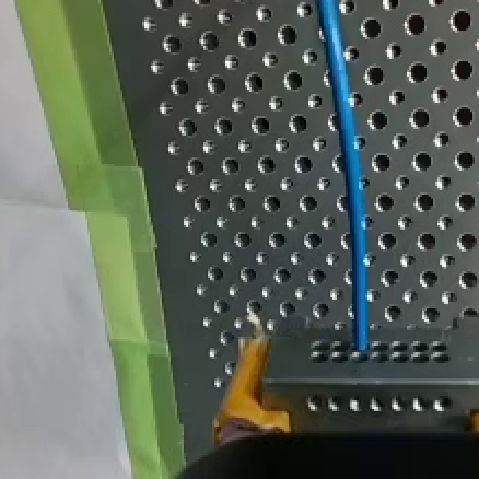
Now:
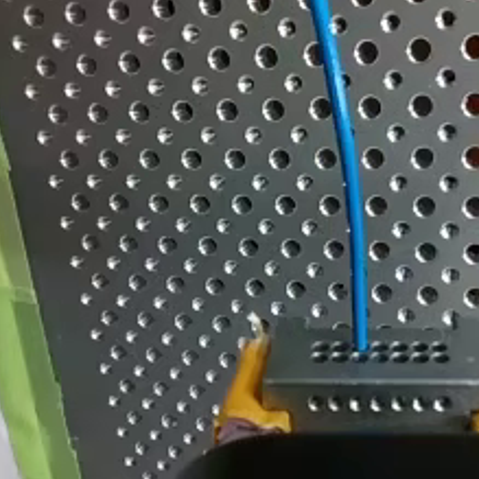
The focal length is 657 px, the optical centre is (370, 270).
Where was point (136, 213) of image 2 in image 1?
[262, 283]
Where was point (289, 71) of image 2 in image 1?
[398, 172]
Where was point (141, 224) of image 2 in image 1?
[264, 291]
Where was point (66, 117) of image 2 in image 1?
[208, 205]
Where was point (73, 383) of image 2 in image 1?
[194, 424]
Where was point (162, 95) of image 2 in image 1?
[291, 190]
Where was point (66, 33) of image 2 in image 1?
[214, 141]
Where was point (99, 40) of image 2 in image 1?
[241, 147]
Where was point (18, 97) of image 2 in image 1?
[169, 190]
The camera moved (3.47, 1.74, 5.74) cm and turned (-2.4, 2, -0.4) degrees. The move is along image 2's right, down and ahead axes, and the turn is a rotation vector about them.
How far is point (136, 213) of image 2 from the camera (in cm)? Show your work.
Same point in image 1: (262, 283)
Lens distortion: small
With the camera's turn undone = (262, 283) rotated by (2.4, -2, 0.4) degrees = (238, 255)
Parallax in x = 238 − 136 = 102 px
Pixels from centre = 238 − 370 = -132 px
Depth = (focal length × move right − pixels from centre × move ahead) / parallax = (657 × 3.47 − (-132) × 5.74) / 102 = (2279.79 − (-757.68)) / 102 = 3037.47 / 102 = 29.8 cm
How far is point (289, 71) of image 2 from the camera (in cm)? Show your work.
Same point in image 1: (398, 172)
Lens distortion: small
With the camera's turn undone = (398, 172) rotated by (2.4, -2, 0.4) degrees = (376, 144)
Parallax in x = 376 − 289 = 87 px
Pixels from centre = 376 − 370 = 6 px
Depth = (focal length × move right − pixels from centre × move ahead) / parallax = (657 × 3.47 − 6 × 5.74) / 87 = (2279.79 − 34.44) / 87 = 2245.35 / 87 = 25.8 cm
